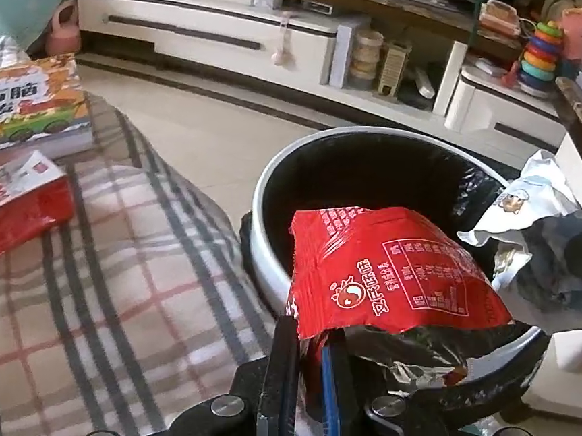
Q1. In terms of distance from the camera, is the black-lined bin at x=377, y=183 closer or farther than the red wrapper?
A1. farther

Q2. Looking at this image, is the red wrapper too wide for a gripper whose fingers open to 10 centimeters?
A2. nope

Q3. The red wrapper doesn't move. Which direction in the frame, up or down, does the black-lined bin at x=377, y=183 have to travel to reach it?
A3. down

